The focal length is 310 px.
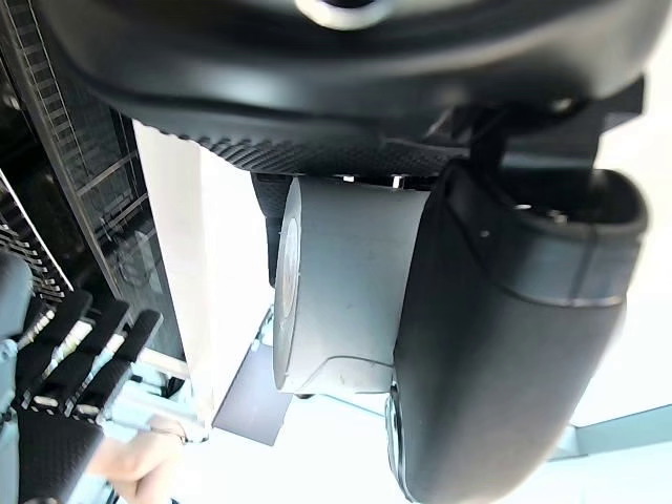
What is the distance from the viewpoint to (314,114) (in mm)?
48

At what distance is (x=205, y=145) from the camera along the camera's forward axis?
64mm

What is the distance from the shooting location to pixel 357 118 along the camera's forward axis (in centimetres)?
4.9

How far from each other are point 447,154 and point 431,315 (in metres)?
0.040

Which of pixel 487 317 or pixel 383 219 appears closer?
pixel 487 317

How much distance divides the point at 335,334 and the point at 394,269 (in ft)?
0.073

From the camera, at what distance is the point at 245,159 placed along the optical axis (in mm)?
83

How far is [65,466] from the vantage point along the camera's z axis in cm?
15.0

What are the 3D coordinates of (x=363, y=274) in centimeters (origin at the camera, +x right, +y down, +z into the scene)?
(0.3, 0.2, 7.9)

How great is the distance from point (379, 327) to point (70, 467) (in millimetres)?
183

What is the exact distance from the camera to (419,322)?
2.53 inches

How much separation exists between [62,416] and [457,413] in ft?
0.687

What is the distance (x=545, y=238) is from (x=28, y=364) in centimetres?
25.2

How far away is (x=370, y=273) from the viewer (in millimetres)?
79

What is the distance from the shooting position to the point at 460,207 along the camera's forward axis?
51mm

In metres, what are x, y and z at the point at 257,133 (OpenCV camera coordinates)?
(-0.016, -0.023, 0.054)

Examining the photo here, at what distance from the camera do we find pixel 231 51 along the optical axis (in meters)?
0.040

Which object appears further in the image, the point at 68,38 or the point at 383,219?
the point at 383,219

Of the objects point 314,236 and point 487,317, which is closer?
point 487,317

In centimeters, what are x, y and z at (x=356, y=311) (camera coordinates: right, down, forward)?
(0.1, 1.1, 7.9)

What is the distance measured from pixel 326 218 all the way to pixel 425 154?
29mm
